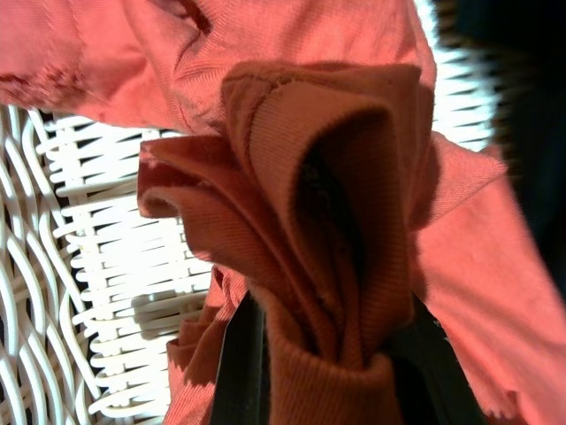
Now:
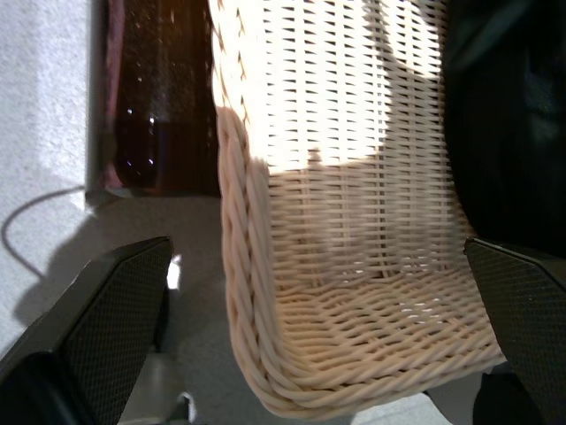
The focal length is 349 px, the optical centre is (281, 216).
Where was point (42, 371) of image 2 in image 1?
on the gripper
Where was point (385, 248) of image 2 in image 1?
out of view
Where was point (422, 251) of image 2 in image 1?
out of view
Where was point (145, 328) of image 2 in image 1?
on the gripper
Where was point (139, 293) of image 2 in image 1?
on the gripper
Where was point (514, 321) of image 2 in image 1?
on the gripper
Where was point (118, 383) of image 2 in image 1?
on the gripper
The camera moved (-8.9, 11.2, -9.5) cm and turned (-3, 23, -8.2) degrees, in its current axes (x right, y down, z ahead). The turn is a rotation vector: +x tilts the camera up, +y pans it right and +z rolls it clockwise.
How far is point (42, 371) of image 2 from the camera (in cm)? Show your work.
In image 1: it moves with the camera, so can't triangulate
Depth by eye ≈ 5.8 cm
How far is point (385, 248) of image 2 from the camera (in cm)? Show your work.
In image 1: out of view, so can't triangulate
Depth by eye ≈ 19.8 cm
